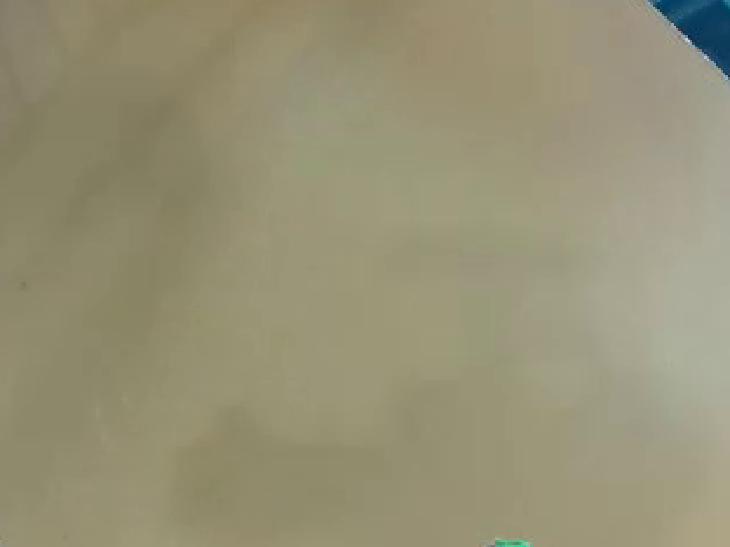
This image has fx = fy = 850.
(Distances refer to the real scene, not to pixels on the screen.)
(1) How far from pixel <418, 123> is pixel <559, 461>? Round it.
Solution: 14 cm
(2) Distance of pixel <367, 343> from the lens? Round it.
Solution: 31 cm
(3) Can you estimate how far pixel <386, 308> is from pixel <552, 266>? Round it.
Solution: 7 cm
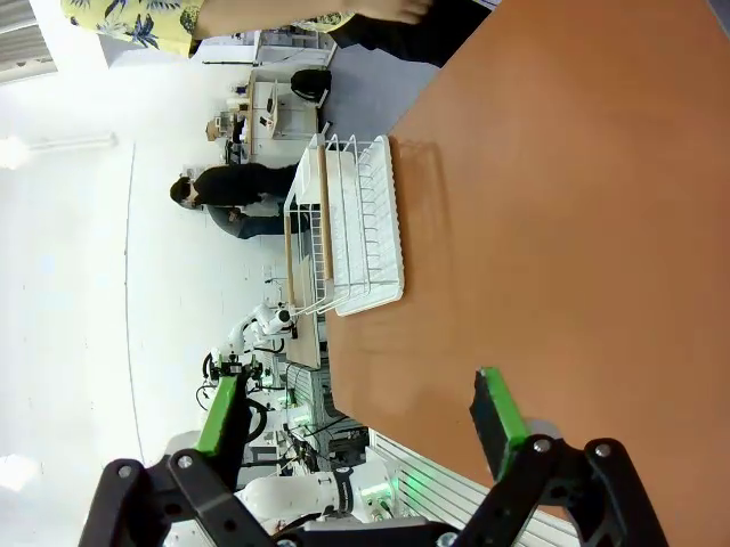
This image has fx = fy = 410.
(4) How far from pixel <512, 234> is pixel <642, 125>? Round it.
Solution: 20 cm
(5) Distance of pixel <460, 198> from the lens? Round it.
Solution: 54 cm
(6) Can you estimate how far pixel <280, 499> is from pixel <386, 378>? Round it.
Solution: 42 cm
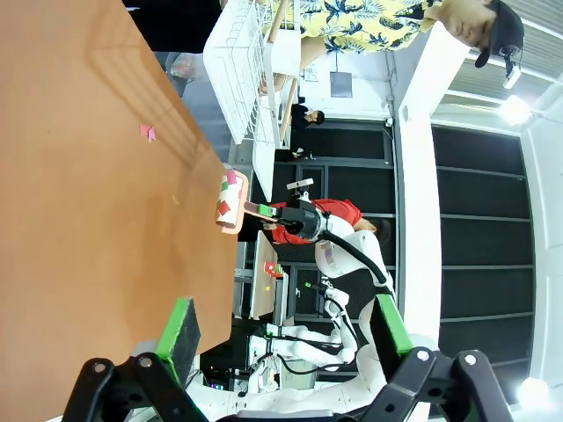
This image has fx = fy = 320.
(7) How far from pixel <430, 202> is pixel <498, 241>? Round it.
Solution: 98 cm
(8) Distance of pixel <498, 241> from the lens? Round it.
Solution: 304 cm
(9) Can you estimate how far pixel <293, 163> is from pixel <442, 162>? Round it.
Solution: 176 cm
